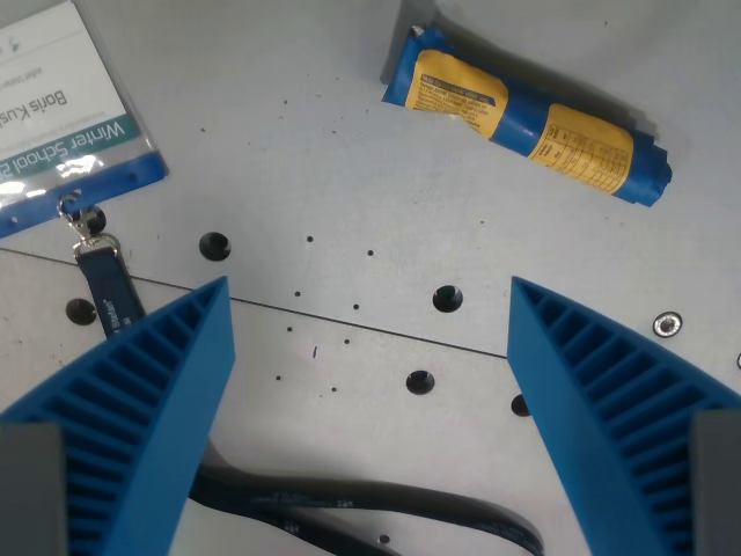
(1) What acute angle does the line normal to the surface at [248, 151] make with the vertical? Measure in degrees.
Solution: Approximately 0 deg
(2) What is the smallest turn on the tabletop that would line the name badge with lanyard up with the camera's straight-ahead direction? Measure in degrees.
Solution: Approximately 13 deg
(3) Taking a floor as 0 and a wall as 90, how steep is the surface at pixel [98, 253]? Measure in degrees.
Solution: Approximately 8 deg
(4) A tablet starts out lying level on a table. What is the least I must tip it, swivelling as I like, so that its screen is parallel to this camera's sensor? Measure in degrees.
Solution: Approximately 25 deg
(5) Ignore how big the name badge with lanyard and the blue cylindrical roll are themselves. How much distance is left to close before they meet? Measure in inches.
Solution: Approximately 6.8in
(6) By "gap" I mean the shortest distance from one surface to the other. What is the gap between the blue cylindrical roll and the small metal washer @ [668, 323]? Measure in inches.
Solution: Approximately 3.6in
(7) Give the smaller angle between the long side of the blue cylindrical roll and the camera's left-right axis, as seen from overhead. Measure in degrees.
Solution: Approximately 21 deg
